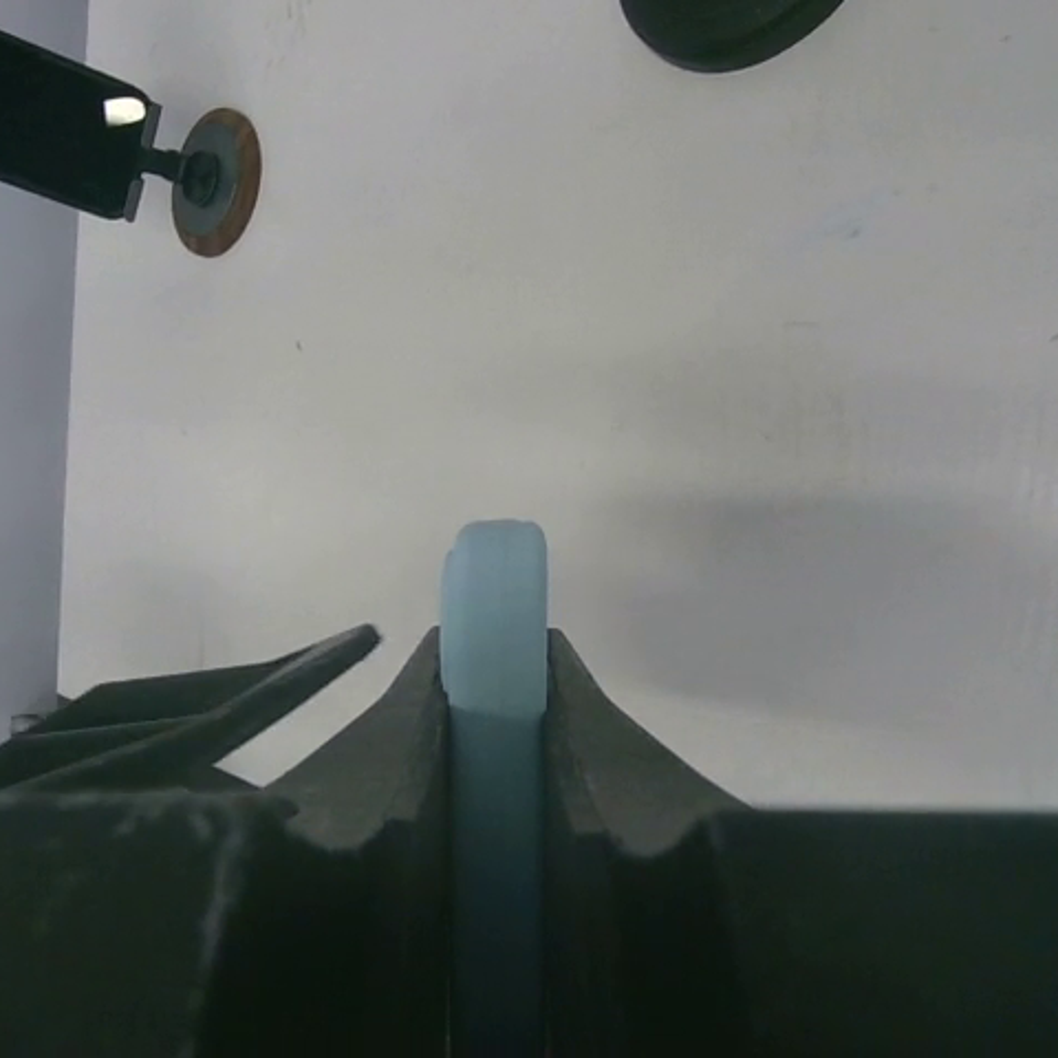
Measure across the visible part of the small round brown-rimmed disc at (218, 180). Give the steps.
Physical size ~ 9.1 cm
Endpoints: (201, 253), (235, 110)
Apparent size = sqrt((235 - 201)**2 + (253 - 110)**2) = 147 px
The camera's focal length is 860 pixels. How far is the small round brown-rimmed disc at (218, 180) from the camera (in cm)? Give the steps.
Distance from the camera = focal length * physical size / apparent size = 860 * 9.1 / 147 = 53.2 cm
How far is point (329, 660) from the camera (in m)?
0.179
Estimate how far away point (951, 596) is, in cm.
29.2
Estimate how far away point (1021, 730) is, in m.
0.279
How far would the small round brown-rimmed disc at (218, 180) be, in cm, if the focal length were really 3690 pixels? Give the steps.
Distance from the camera = focal length * physical size / apparent size = 3690 * 9.1 / 147 = 228.4 cm
